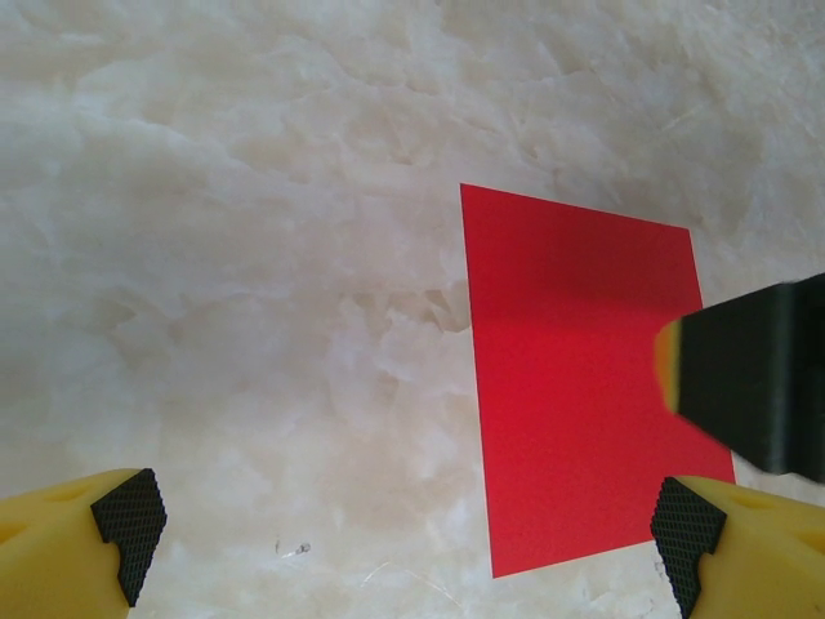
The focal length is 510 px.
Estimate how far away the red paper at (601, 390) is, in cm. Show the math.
Real span ≈ 18.7 cm
Opposite edges: (587, 211), (615, 547)
Span in pixels = sqrt((615 - 587)^2 + (547 - 211)^2) = 337 px
Distance = focal length * real span / span in pixels = 510 * 18.7 / 337 = 28.3 cm
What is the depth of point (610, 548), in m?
0.257
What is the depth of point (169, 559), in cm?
16.9
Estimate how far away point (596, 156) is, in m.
0.320
